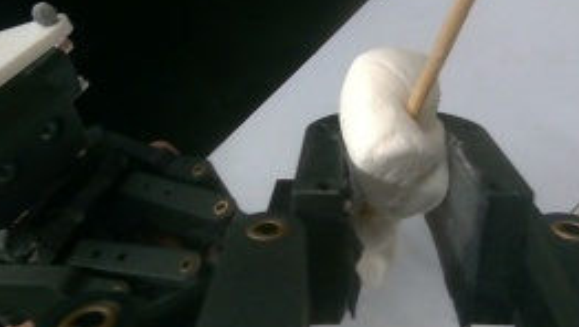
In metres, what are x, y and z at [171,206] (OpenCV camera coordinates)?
(-0.047, 0.017, 0.201)

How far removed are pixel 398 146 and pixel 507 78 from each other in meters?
0.23

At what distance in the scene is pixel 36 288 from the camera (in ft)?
0.59

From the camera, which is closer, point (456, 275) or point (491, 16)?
point (456, 275)

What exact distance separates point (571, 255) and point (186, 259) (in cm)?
14.2

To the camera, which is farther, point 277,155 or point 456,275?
point 277,155

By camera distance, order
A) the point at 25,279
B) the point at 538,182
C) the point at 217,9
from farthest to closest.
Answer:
the point at 217,9, the point at 538,182, the point at 25,279

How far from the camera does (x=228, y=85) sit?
41.36 inches

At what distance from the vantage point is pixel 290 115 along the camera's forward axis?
0.43 m

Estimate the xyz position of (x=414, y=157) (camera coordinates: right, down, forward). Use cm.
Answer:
(2.3, -0.1, 8.5)

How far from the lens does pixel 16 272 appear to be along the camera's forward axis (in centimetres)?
18.4

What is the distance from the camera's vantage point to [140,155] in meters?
0.22

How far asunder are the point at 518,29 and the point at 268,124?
0.23 meters

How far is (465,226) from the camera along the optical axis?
0.08 metres

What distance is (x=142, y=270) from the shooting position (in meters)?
0.18

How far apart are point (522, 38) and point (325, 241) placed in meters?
0.27

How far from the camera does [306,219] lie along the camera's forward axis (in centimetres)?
7.9
